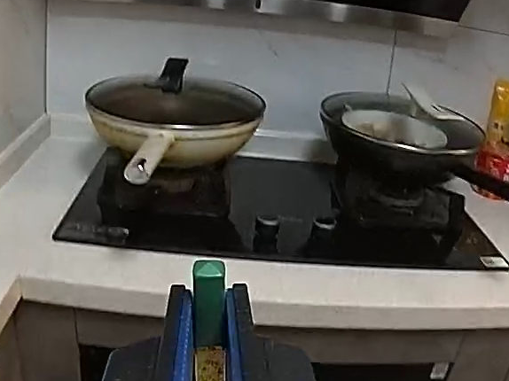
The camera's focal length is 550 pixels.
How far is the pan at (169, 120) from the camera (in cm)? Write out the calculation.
Actual size ≈ 17.7 cm
Edges: (163, 68), (195, 166)
Size in the image = sqrt((195 - 163)^2 + (166 - 68)^2) = 103 px
Depth = focal length * actual size / size in the image = 550 * 17.7 / 103 = 94.5 cm
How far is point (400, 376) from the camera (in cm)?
78.4
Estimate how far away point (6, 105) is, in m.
1.001
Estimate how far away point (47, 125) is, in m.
1.238
